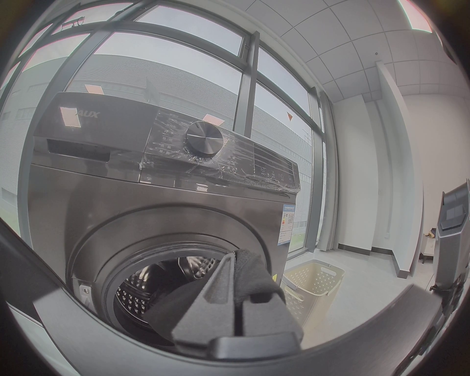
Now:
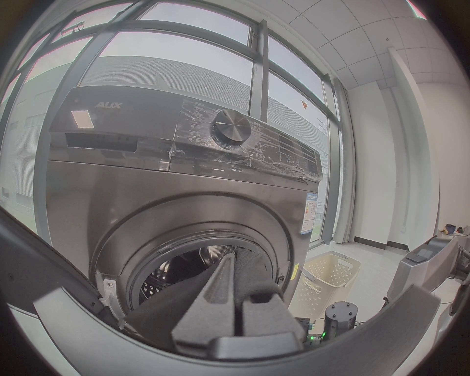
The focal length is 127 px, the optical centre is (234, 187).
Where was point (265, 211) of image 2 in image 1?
[238, 223]
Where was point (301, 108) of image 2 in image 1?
[286, 119]
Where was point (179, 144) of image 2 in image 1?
[149, 156]
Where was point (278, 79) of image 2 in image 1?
[265, 90]
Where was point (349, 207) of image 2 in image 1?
[332, 216]
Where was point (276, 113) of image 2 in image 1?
[261, 122]
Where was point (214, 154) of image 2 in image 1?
[184, 167]
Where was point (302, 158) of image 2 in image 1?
[278, 170]
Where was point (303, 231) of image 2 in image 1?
[280, 242]
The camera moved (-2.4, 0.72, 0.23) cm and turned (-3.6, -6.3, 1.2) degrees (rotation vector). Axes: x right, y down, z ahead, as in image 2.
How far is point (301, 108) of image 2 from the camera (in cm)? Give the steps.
In image 1: (286, 119)
Lens distortion: too large to triangulate
Depth ≈ 128.4 cm
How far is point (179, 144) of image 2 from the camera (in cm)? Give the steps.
In image 1: (149, 156)
Lens distortion: too large to triangulate
Depth ≈ 15.3 cm
